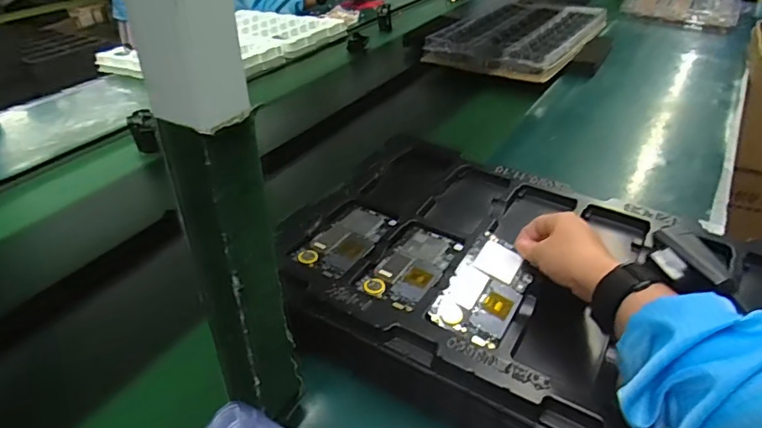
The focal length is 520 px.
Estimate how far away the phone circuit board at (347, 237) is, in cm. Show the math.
Edge pixels: (313, 268), (382, 213)
Physical size ≈ 9.7 cm
Apparent size = √((382 - 313)² + (268 - 213)²) = 88 px
Depth = focal length × physical size / apparent size = 520 × 9.7 / 88 = 57.3 cm
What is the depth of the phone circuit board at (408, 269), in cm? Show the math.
Edge pixels: (355, 286), (462, 245)
Physical size ≈ 12.0 cm
Apparent size = √((462 - 355)² + (286 - 245)²) = 115 px
Depth = focal length × physical size / apparent size = 520 × 12.0 / 115 = 54.3 cm
